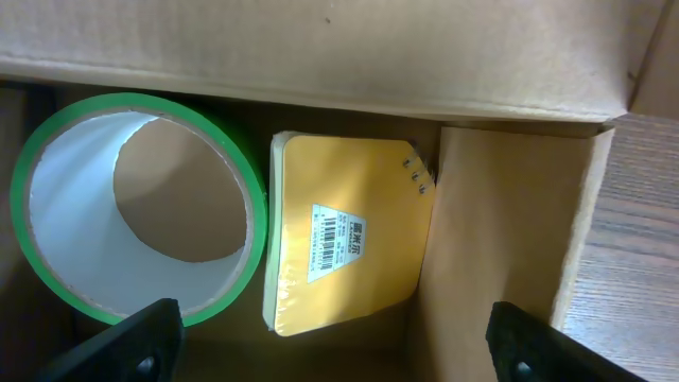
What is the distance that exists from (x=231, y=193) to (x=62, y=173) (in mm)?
68

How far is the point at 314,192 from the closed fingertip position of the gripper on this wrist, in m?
0.054

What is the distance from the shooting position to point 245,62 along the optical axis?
0.218 ft

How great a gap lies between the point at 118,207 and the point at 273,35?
149 mm

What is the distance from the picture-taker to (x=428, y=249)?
168mm

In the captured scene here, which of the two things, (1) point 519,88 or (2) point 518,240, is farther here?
(2) point 518,240

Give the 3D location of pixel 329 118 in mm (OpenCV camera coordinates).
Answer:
(-3, -34, 164)

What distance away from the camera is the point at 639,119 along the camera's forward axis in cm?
17.5

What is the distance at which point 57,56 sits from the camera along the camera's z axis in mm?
65

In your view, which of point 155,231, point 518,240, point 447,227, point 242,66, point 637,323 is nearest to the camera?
point 242,66

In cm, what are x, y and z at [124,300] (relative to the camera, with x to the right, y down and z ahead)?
(-9.0, 4.7, 14.5)

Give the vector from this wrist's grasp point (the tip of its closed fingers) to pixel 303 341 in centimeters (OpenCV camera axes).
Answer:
(-1.8, 5.0, 9.8)

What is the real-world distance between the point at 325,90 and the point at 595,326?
0.748 feet

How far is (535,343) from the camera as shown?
74 millimetres

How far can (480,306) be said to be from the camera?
117mm

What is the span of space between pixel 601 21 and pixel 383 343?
179 millimetres

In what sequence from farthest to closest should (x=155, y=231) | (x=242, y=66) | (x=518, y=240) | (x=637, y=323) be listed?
(x=637, y=323) > (x=155, y=231) > (x=518, y=240) > (x=242, y=66)

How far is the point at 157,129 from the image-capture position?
6.43 inches

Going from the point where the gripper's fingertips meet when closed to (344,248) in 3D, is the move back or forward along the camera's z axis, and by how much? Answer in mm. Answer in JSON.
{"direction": "forward", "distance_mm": 55}

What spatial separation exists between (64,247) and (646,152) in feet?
0.918

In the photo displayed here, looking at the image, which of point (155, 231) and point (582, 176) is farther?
point (155, 231)

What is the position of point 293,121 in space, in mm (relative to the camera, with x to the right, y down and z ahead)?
(-21, -33, 164)

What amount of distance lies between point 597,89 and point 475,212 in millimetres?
62

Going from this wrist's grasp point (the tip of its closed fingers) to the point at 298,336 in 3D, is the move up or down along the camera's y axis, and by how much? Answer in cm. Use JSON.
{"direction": "down", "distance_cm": 4.7}

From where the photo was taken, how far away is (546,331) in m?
0.074

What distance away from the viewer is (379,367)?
18.4 cm

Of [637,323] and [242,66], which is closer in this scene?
[242,66]
